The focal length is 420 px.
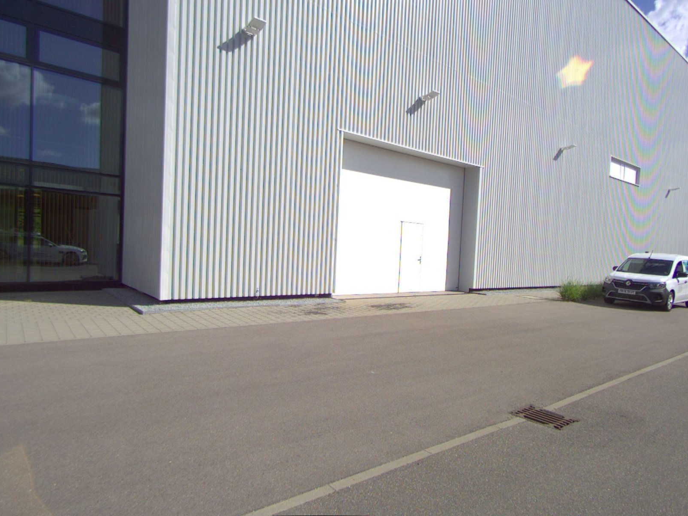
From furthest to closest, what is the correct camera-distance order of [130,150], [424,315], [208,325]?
[130,150]
[424,315]
[208,325]

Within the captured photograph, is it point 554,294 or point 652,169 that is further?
point 652,169

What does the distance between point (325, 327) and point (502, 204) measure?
1149 cm

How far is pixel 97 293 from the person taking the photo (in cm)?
982

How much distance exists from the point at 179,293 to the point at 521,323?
7440 millimetres

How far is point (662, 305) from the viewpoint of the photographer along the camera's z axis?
14106mm

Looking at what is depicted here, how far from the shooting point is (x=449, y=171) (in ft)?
51.1

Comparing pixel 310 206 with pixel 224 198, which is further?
pixel 310 206

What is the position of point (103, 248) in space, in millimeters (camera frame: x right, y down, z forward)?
(-6553, -246, 11227)

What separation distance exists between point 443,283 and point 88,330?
12136 millimetres

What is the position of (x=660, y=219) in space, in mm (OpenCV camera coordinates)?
(20538, -2372, 28704)

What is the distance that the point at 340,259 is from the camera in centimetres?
1253

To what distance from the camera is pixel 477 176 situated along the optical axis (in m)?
15.6

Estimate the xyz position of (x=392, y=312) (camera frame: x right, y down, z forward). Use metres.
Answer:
(1.07, 1.18, 9.56)

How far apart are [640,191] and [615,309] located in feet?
56.9

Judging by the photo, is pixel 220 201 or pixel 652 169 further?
pixel 652 169

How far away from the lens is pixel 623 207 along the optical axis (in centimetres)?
2457

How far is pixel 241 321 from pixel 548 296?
37.9 feet

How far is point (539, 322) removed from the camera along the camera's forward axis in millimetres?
9718

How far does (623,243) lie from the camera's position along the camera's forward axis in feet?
81.5

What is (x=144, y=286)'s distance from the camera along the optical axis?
9425 mm

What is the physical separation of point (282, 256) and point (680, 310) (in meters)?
12.3

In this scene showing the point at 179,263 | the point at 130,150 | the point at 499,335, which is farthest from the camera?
the point at 130,150
